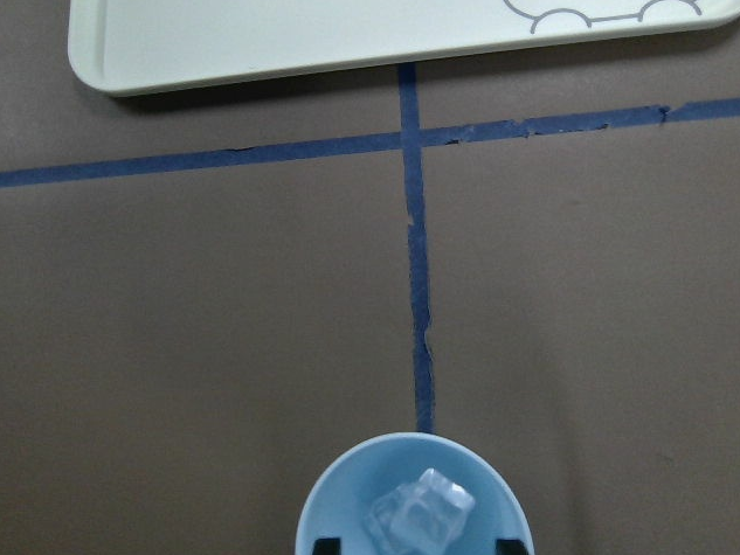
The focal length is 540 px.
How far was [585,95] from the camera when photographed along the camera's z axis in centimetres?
27.6

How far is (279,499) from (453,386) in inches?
3.97

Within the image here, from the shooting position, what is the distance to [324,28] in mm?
302

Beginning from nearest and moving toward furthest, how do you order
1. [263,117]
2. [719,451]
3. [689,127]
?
[719,451] < [689,127] < [263,117]

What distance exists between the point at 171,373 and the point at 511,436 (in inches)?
6.86

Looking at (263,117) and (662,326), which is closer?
(662,326)

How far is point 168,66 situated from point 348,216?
0.141 meters

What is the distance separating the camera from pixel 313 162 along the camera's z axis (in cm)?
29.1

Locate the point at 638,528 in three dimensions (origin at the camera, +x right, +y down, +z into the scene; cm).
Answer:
(12.0, 11.2, 24.0)

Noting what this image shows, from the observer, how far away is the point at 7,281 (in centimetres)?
30.5

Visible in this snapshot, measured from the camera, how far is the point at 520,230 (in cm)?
26.9

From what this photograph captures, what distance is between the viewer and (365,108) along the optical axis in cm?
29.2

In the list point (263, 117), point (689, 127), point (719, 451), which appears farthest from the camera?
point (263, 117)

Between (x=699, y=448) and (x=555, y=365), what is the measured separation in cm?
7.1

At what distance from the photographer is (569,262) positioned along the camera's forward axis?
263mm

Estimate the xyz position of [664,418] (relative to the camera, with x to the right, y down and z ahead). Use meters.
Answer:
(0.134, 0.065, 0.246)

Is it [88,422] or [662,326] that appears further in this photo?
[88,422]

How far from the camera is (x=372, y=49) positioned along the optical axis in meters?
0.296

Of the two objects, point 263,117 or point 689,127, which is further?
point 263,117

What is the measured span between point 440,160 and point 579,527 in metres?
0.187

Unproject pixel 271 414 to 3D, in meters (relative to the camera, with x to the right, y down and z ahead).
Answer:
(-0.049, 0.069, 0.272)

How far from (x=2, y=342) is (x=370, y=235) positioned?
212 millimetres

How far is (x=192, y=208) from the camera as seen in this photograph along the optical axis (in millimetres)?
297
